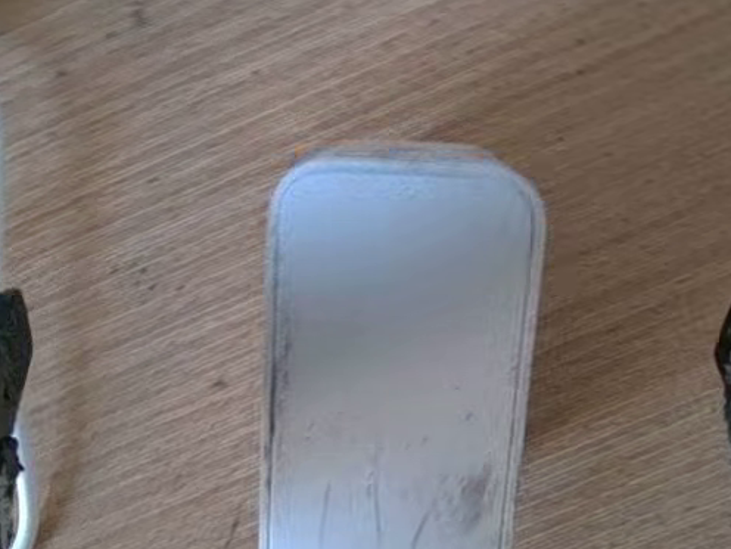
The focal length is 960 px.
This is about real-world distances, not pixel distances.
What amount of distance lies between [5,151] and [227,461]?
67mm

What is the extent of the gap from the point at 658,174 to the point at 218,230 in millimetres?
75

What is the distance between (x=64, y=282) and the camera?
0.533 feet

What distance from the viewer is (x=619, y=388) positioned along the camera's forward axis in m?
0.164

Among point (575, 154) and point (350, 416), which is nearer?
point (350, 416)

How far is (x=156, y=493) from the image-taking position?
157mm

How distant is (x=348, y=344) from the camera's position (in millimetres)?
109

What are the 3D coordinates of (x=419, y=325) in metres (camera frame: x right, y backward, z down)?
(0.006, -0.109, 0.006)

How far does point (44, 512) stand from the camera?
0.158m

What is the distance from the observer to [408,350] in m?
0.109

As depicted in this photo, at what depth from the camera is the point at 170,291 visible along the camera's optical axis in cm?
16.2

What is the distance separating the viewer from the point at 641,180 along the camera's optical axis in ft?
0.553

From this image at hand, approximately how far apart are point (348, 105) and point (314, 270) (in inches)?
2.63

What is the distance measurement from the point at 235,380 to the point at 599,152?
72 millimetres

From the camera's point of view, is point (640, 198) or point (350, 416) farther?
point (640, 198)

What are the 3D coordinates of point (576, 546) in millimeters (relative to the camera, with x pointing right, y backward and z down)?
(35, -159, 45)

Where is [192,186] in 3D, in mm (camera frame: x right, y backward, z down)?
(-30, -165, -15)

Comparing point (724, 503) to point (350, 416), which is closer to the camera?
point (350, 416)

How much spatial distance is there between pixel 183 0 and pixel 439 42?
4.5 cm

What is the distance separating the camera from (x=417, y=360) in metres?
0.109

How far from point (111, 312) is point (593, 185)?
84 millimetres
